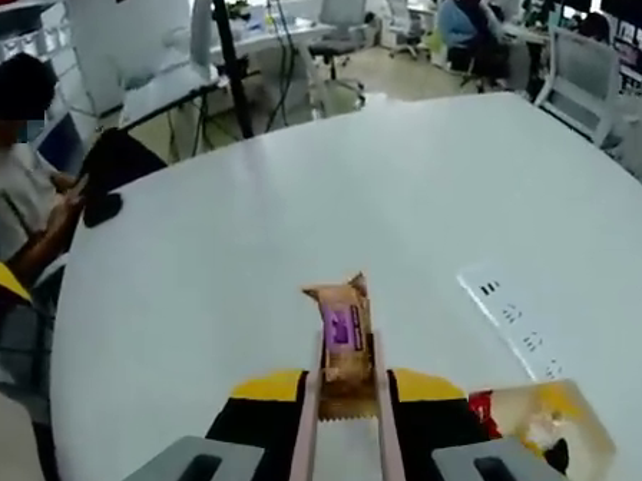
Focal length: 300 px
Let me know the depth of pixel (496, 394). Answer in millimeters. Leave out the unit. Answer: 206
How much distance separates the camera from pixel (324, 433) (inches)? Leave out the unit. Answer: 9.2
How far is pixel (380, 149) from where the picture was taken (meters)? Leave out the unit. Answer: 0.524
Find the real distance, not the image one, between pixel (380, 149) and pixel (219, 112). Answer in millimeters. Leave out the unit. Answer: 2535
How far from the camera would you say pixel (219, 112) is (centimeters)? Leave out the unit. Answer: 257.4
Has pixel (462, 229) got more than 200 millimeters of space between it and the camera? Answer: Yes
